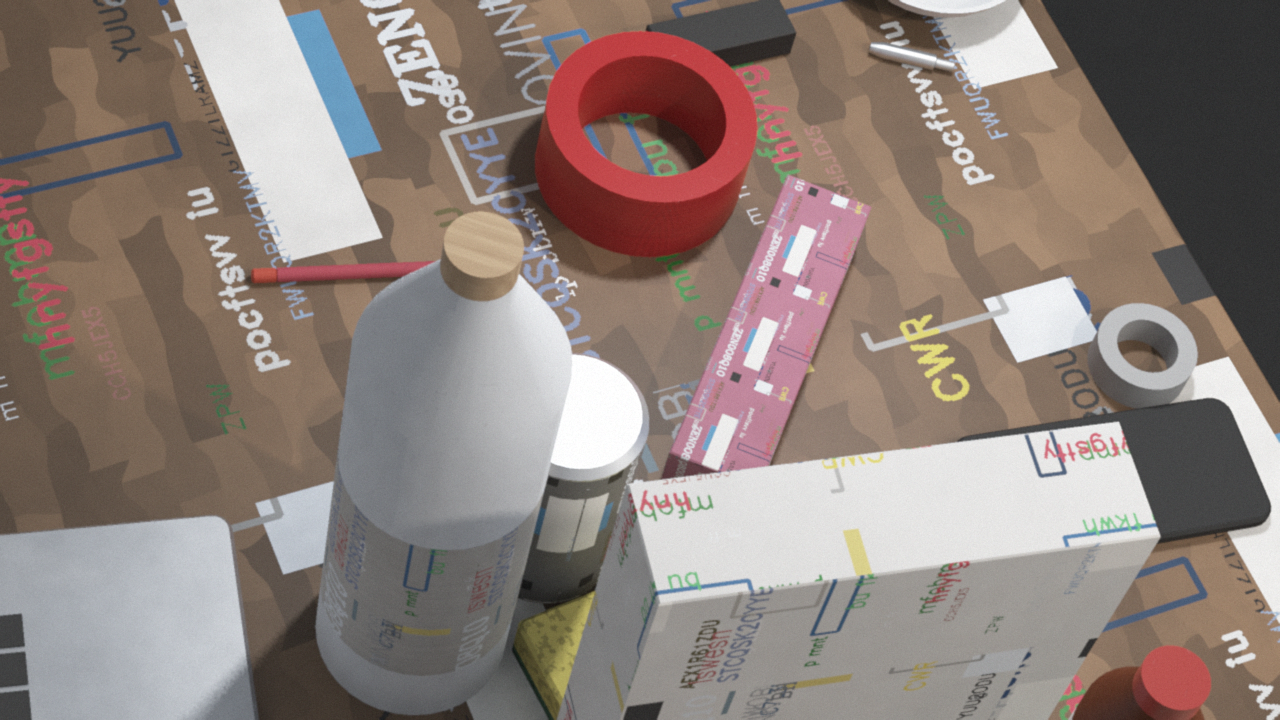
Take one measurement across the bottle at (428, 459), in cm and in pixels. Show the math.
Actual size ≈ 8.5 cm
Endpoints: (340, 437), (544, 488)
Size in pixels = √((544 − 340)² + (488 − 437)²) = 210 px
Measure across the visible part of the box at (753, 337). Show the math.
Actual size ≈ 4.6 cm
Endpoints: (723, 325), (810, 360)
Size in pixels = √((810 − 723)² + (360 − 325)²) = 94 px
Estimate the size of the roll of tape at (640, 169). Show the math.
Actual size ≈ 11.7 cm
Endpoints: (623, 253), (668, 35)
Size in pixels = √((668 − 623)² + (253 − 35)²) = 223 px
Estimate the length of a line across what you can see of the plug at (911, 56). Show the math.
Actual size ≈ 4.6 cm
Endpoints: (870, 47), (954, 67)
Size in pixels = √((954 − 870)² + (67 − 47)²) = 86 px
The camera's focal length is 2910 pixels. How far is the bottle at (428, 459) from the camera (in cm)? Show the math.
Depth = focal length × actual size ÷ size in pixels = 2910 × 8.5 ÷ 210 = 117.8 cm
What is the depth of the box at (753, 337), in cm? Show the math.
Depth = focal length × actual size ÷ size in pixels = 2910 × 4.6 ÷ 94 = 142.4 cm
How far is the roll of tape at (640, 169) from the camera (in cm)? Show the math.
Depth = focal length × actual size ÷ size in pixels = 2910 × 11.7 ÷ 223 = 152.7 cm
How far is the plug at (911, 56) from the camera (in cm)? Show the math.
Depth = focal length × actual size ÷ size in pixels = 2910 × 4.6 ÷ 86 = 155.7 cm
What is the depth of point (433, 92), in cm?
151.1
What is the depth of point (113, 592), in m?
1.315
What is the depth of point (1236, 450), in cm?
145.7
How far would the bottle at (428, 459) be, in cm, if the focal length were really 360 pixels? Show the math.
Depth = focal length × actual size ÷ size in pixels = 360 × 8.5 ÷ 210 = 14.6 cm
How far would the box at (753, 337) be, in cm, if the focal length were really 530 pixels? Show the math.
Depth = focal length × actual size ÷ size in pixels = 530 × 4.6 ÷ 94 = 25.9 cm
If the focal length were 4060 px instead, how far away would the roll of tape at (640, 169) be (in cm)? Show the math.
Depth = focal length × actual size ÷ size in pixels = 4060 × 11.7 ÷ 223 = 213.0 cm
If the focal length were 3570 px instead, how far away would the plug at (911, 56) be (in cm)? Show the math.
Depth = focal length × actual size ÷ size in pixels = 3570 × 4.6 ÷ 86 = 191.0 cm
